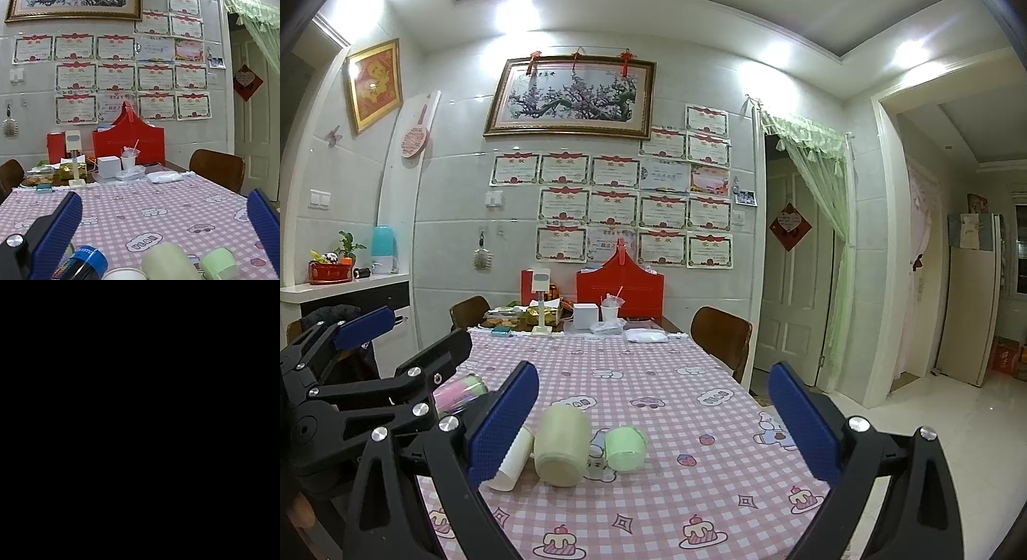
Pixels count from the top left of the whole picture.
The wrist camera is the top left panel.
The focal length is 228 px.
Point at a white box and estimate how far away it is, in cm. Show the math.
Position in the image: (108, 167)
Endpoints: (97, 168), (121, 166)
Apparent size = √((121 − 97)² + (168 − 166)²) = 24 px
Actual size ≈ 11.4 cm
Distance from the camera = focal length × actual size / apparent size = 228 × 11.4 / 24 = 108.3 cm
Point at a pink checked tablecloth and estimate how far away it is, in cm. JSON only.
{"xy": [162, 216], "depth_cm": 61.7}
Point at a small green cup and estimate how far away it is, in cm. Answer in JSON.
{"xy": [220, 264], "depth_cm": 31.4}
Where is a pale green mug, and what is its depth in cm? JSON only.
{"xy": [173, 276], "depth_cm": 27.4}
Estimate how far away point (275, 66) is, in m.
1.90
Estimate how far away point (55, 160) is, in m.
1.18
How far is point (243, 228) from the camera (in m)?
0.51
